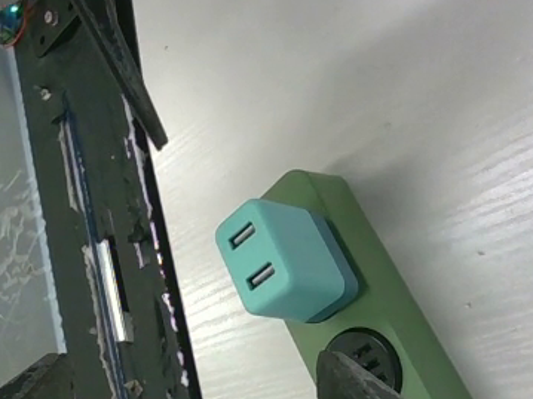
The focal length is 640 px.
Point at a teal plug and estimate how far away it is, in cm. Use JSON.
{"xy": [291, 273], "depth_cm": 22.2}
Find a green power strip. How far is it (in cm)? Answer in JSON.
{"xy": [383, 312], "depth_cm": 24.9}
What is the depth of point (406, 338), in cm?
24.7
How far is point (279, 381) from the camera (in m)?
0.322
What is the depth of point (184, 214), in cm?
37.5
